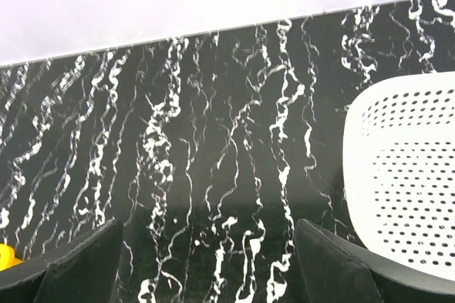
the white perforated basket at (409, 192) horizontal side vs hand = right
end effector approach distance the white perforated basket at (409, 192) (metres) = 0.16
